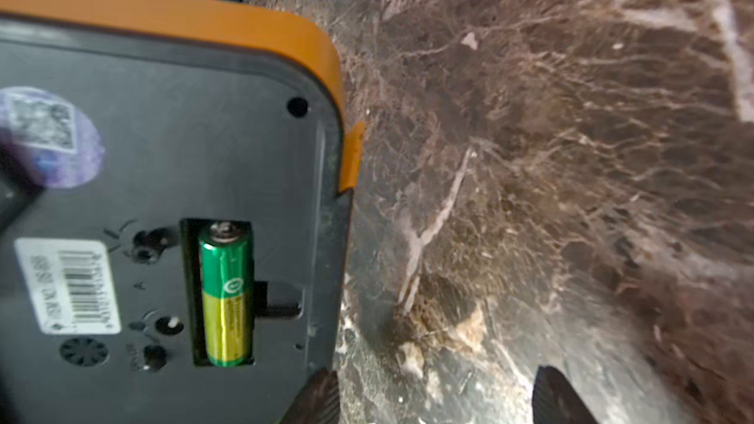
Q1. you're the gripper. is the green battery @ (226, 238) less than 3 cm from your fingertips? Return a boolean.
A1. False

